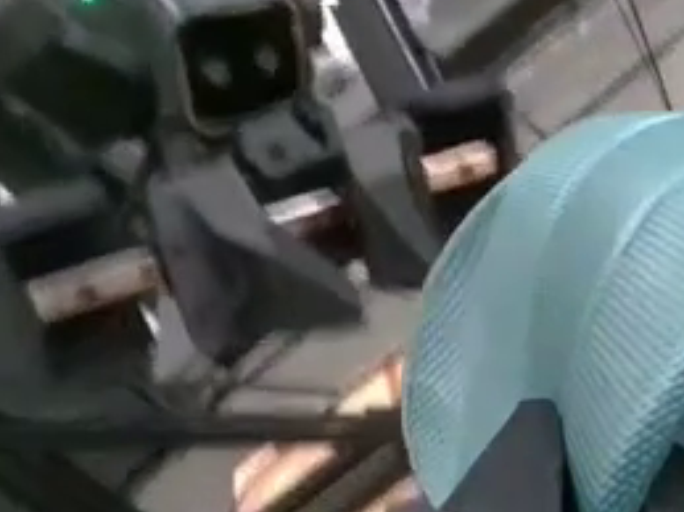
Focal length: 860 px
Estimate depth: the spot at pixel (72, 257). A rough figure will do.
=> 27 centimetres.
Tell me the distance from the camera to the spot at pixel (183, 244). A rough figure will do.
=> 27 centimetres.
How far off is the spot at pixel (584, 349) from whoever took this picture? A rough figure will do.
=> 9 centimetres.
What distance separates the spot at pixel (669, 312) from the camera? A rough figure will do.
=> 8 centimetres.
How far into the scene is the spot at pixel (624, 420), counting from the camera? A rough figure will do.
=> 8 centimetres.
which is deeper the spot at pixel (297, 91) or the spot at pixel (442, 14)
=> The spot at pixel (442, 14).
